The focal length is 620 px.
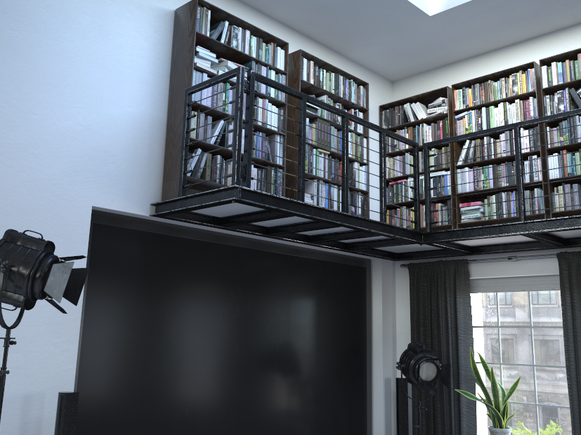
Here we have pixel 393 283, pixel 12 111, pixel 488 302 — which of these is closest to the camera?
pixel 12 111

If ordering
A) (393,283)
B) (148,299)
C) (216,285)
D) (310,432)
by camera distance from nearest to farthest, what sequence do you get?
(148,299)
(216,285)
(310,432)
(393,283)

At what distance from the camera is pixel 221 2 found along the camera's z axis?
5366mm

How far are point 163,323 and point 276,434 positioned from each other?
1.53 metres

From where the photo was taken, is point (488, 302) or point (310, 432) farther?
point (488, 302)

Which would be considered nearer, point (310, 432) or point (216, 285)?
point (216, 285)

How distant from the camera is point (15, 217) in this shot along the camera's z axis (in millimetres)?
3867

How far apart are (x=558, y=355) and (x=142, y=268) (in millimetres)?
3740

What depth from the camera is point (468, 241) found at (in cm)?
583

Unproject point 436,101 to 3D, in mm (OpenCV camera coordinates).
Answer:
(1532, -1220, 6504)

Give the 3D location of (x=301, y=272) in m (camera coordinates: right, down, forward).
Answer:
(0.11, 0.52, 5.89)

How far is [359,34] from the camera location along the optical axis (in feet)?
20.0

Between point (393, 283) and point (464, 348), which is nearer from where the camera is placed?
point (464, 348)

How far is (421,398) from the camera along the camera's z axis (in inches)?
245

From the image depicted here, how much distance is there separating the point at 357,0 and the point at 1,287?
12.8ft

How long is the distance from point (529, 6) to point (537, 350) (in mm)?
3121

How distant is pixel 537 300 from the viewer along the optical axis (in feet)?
19.2

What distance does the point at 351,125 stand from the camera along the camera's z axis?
6123mm

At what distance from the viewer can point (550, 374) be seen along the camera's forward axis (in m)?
5.69

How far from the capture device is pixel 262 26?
572cm

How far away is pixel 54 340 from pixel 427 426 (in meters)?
3.81

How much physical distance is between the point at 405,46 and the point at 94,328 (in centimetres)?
411

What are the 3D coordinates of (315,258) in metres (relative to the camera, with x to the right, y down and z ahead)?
(0.24, 0.40, 6.06)
